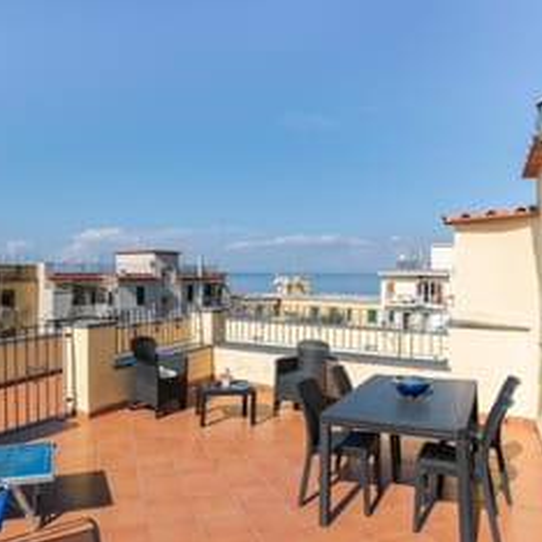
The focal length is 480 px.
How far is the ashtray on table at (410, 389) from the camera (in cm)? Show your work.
Endpoints: (395, 387), (430, 387)
Physical size ≈ 27.0 cm
Size in the image = 430 - 395 = 35 px
Distance = focal length · physical size / size in the image = 480 · 27.0 / 35 = 370.3 cm
